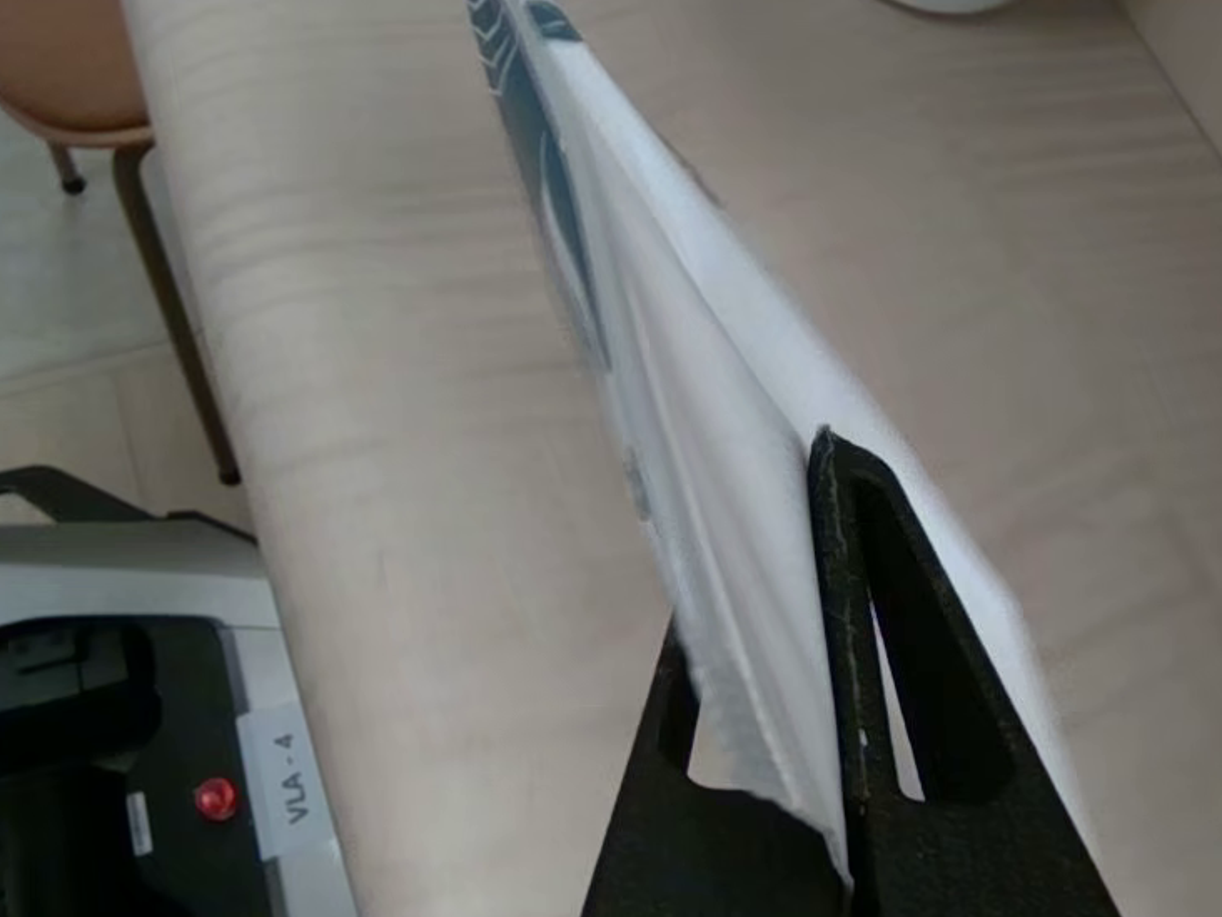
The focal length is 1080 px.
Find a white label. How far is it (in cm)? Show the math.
Position in the image: (291, 809)
Endpoints: (269, 706), (298, 849)
Apparent size = √((298 − 269)² + (849 − 706)²) = 146 px
True size ≈ 10.6 cm
Distance = focal length × true size / apparent size = 1080 × 10.6 / 146 = 78.4 cm
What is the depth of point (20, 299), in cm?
123.3
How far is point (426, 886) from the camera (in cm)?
24.9
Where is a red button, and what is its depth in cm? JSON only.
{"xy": [216, 792], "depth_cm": 76.2}
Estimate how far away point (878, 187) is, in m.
0.371
